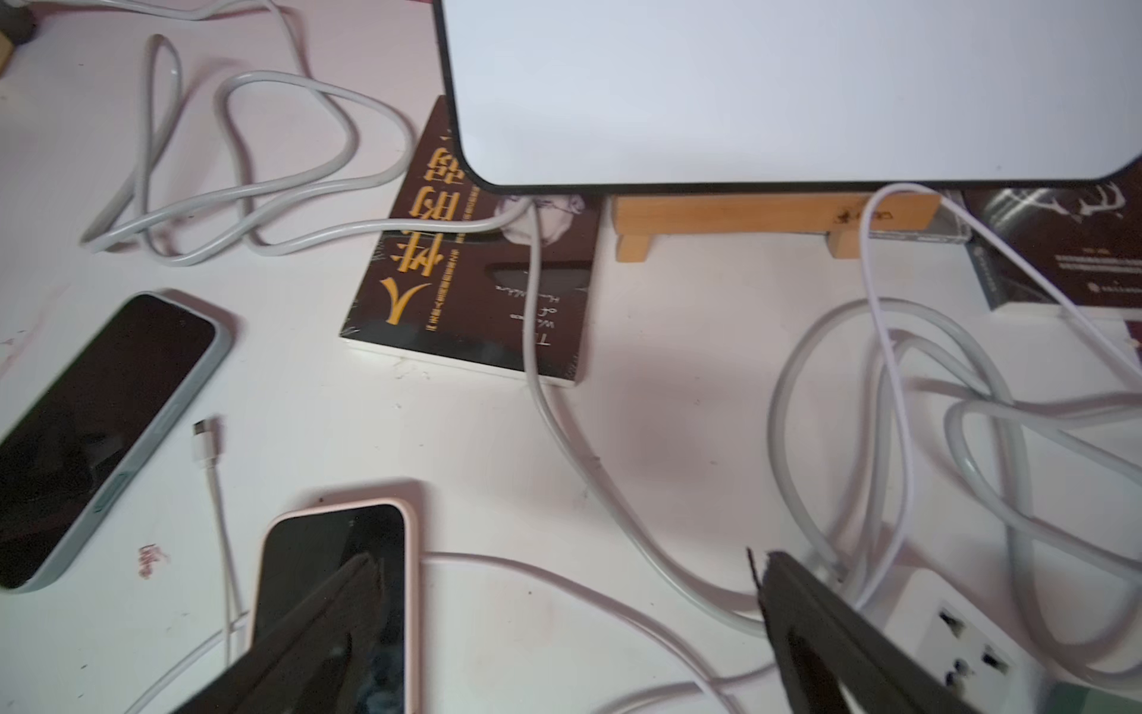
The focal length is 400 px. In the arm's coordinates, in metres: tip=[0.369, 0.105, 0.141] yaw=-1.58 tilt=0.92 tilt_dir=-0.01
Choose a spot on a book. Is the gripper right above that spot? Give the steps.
Book: at (438, 303)
Where the gripper would land: (563, 567)
Offset right in the picture ≈ -0.080 m
Offset up in the picture ≈ 0.137 m
Picture right, in the arm's axes = (cos(yaw), sin(yaw)) = (cos(-1.58), sin(-1.58)) = (-0.009, -1.000)
Picture up, in the arm's axes = (-sin(yaw), cos(yaw)) = (1.000, -0.009)
Move = offset right × picture right + offset up × picture up = -0.080 × (-0.009, -1.000) + 0.137 × (1.000, -0.009) = (0.138, 0.079) m
Target = tip + move = (0.369, 0.105) + (0.138, 0.079) = (0.507, 0.184) m
Distance to move = √(0.138² + 0.079²) = 0.159 m
Lined up (within 0.02 m)? 0.159 ≥ 0.02, so no
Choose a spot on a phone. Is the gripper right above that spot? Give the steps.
Phone: at (140, 343)
Where the gripper would land: (563, 567)
Offset right in the picture ≈ -0.256 m
Offset up in the picture ≈ 0.110 m
Picture right, in the arm's axes = (cos(yaw), sin(yaw)) = (cos(-1.58), sin(-1.58)) = (-0.009, -1.000)
Picture up, in the arm's axes = (-sin(yaw), cos(yaw)) = (1.000, -0.009)
Move = offset right × picture right + offset up × picture up = -0.256 × (-0.009, -1.000) + 0.110 × (1.000, -0.009) = (0.112, 0.255) m
Target = tip + move = (0.369, 0.105) + (0.112, 0.255) = (0.481, 0.360) m
Distance to move = √(0.112² + 0.255²) = 0.279 m
Lined up (within 0.02 m)? 0.279 ≥ 0.02, so no
